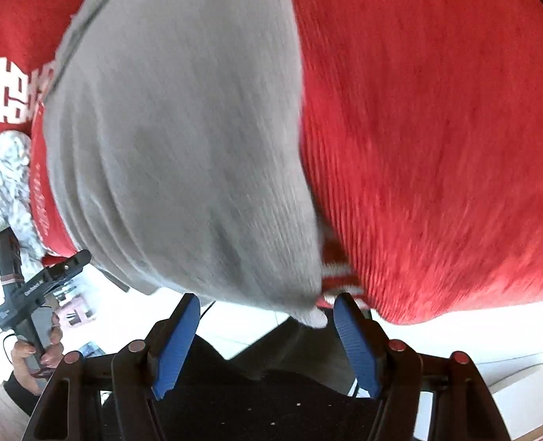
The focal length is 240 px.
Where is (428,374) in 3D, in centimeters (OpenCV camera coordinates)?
(5.5, 5.2, 5.8)

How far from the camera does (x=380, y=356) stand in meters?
0.067

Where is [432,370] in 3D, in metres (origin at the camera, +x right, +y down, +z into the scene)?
(0.057, 0.051, 0.059)

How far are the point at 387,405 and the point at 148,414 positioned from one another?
0.219 ft

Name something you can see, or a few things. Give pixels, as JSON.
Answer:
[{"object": "red cloth", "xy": [449, 145]}]

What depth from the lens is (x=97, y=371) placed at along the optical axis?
0.055 metres

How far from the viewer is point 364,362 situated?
0.074 m

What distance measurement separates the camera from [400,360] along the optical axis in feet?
0.209

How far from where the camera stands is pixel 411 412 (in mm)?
43

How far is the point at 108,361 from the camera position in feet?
0.203

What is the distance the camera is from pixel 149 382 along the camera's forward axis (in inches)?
2.29

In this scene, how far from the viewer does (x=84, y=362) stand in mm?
56
